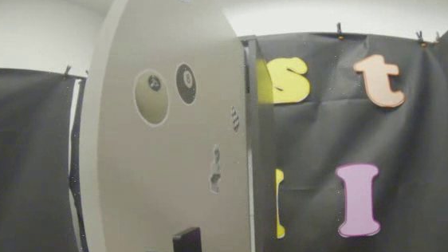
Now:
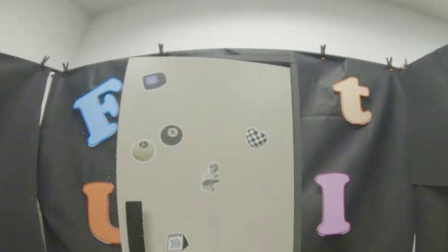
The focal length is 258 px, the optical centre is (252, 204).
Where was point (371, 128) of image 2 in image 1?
[404, 112]
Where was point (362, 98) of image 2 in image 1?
[390, 77]
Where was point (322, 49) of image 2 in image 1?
[338, 27]
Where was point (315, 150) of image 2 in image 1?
[337, 138]
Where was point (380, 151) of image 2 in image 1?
[416, 138]
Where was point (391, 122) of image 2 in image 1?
[429, 104]
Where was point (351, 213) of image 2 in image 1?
[381, 211]
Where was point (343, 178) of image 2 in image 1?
[370, 170]
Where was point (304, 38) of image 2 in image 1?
[320, 19]
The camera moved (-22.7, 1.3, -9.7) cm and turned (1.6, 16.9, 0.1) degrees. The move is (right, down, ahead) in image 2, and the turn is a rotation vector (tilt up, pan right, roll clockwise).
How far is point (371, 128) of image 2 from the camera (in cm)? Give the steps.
In image 1: (404, 112)
Lens distortion: too large to triangulate
Depth by eye ≈ 107.5 cm
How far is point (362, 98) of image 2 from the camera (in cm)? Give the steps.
In image 1: (390, 77)
Lens distortion: too large to triangulate
Depth by eye ≈ 107.1 cm
